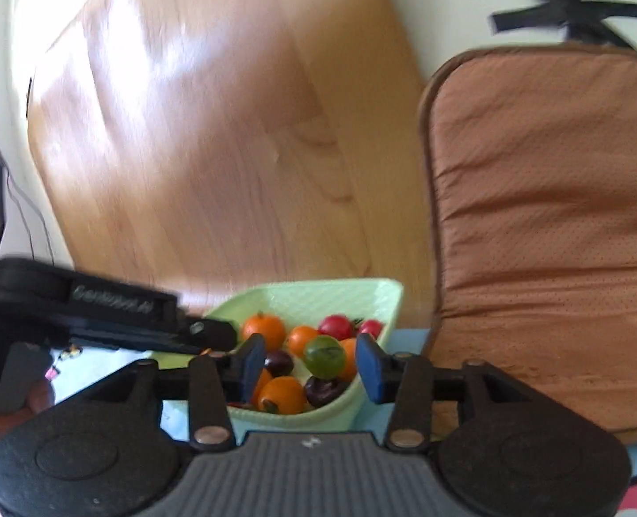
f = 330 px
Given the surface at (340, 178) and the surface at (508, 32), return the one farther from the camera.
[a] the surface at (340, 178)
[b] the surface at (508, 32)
[a] the surface at (340, 178)
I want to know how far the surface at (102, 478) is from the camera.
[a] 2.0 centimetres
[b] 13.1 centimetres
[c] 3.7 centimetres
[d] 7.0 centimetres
[c] 3.7 centimetres
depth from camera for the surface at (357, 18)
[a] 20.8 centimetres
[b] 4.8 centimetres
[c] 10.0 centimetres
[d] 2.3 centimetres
[a] 20.8 centimetres
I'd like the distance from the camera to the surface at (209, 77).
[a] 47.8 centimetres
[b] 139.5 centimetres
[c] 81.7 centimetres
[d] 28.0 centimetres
[d] 28.0 centimetres
